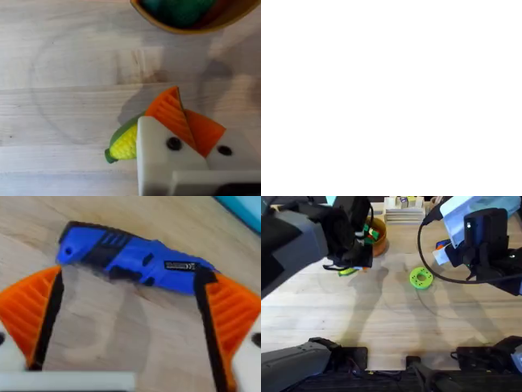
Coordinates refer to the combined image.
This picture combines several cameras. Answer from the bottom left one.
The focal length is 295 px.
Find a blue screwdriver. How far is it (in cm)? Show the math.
Position in the image: (135, 267)
Edges: (131, 280), (143, 238)
Size in the image = √((143 − 131)² + (280 − 238)²) = 44 px
True size ≈ 4.6 cm
Distance from the camera = focal length × true size / size in the image = 295 × 4.6 / 44 = 30.8 cm
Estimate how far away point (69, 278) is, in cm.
29.8
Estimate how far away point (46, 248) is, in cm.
29.2
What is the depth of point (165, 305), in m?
0.35
